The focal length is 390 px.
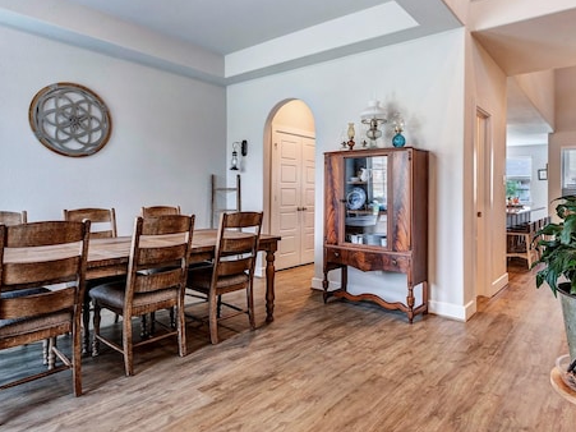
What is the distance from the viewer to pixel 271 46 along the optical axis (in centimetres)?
448

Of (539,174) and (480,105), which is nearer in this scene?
(480,105)

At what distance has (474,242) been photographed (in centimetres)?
367

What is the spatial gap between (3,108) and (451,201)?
13.7ft

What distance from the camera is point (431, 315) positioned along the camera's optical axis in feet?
11.7

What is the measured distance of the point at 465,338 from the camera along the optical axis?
302 cm

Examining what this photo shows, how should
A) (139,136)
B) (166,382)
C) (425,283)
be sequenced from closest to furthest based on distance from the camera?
(166,382)
(425,283)
(139,136)

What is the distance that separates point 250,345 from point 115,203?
2.48 m

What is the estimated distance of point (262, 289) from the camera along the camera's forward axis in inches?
177

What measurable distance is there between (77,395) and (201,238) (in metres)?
1.40

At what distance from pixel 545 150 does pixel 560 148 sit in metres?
2.74

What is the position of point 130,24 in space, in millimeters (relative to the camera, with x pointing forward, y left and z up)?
(4071, 1653, 2022)

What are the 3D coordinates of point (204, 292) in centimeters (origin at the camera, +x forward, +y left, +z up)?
(301, 62, -57)

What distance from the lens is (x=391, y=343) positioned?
295cm

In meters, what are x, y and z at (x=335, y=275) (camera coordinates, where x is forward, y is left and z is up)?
(4.24, -0.52, -0.64)

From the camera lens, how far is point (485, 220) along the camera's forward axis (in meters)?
4.15

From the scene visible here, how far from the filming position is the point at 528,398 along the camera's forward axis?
2165mm

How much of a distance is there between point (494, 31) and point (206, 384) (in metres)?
3.62

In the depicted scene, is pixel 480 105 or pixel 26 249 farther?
pixel 480 105

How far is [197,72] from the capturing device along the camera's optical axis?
188 inches

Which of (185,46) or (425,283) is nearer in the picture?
(425,283)

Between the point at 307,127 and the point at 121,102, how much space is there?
2661 millimetres

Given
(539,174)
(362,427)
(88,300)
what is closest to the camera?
(362,427)
